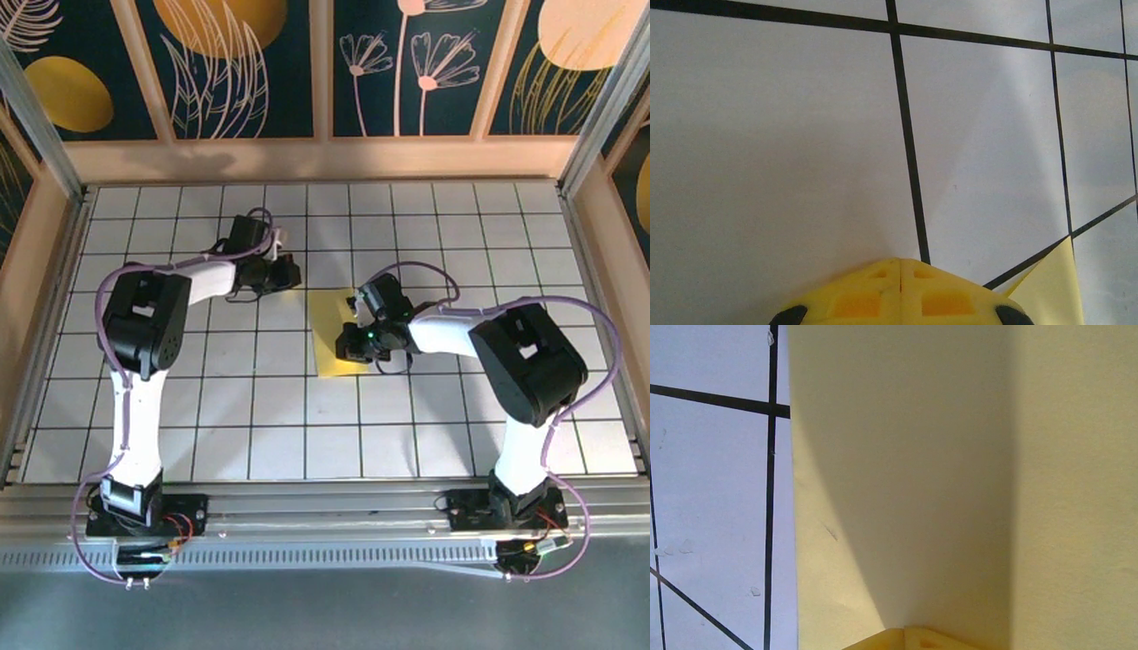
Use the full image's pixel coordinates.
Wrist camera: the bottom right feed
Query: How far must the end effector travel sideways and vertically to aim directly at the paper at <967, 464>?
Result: 1.3 centimeters to the right, 5.0 centimeters up
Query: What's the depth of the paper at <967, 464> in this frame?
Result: Approx. 7.5 centimeters
